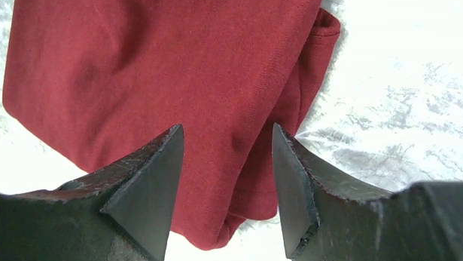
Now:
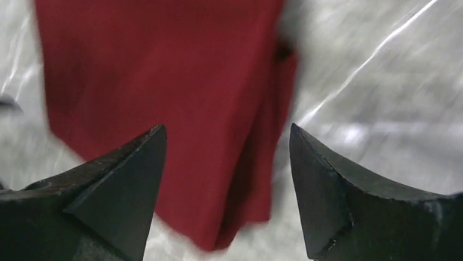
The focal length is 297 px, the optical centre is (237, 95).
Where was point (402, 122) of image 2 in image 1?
[432, 131]
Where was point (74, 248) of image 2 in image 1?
on the gripper
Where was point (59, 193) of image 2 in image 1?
on the gripper
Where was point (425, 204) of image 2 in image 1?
on the gripper
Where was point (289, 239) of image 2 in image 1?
hidden
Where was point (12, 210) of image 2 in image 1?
on the gripper
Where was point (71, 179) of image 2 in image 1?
on the gripper
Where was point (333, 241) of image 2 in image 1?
on the gripper
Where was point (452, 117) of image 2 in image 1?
out of view
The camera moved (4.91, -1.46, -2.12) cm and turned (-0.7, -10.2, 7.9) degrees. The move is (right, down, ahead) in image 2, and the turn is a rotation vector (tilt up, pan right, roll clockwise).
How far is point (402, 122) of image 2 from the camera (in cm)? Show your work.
In image 1: (432, 131)
Lens distortion: small
Without the rotation = (432, 131) rotated by (0.7, 10.2, -7.9) degrees = (522, 97)
Shift in x = 522 - 402 = 120 px
Pixels from centre = 522 - 237 = 285 px
Depth = (focal length × move right - pixels from centre × move ahead) / shift = (297 × 4.91 - 285 × (-2.12)) / 120 = (1458.27 - (-604.2)) / 120 = 2062.47 / 120 = 17.2 cm
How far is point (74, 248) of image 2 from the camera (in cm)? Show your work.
In image 1: it moves with the camera, so can't triangulate
Depth ≈ 6.8 cm
